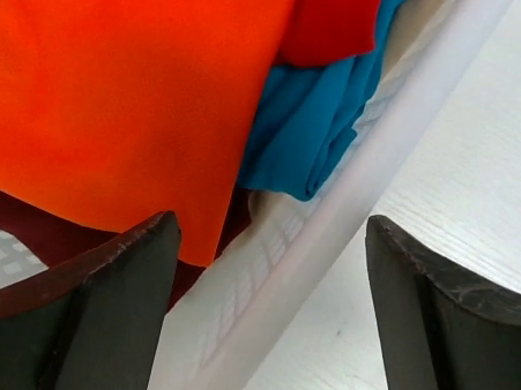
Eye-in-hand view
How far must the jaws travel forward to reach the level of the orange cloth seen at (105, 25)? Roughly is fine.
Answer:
~0.06 m
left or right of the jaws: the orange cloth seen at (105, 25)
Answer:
left
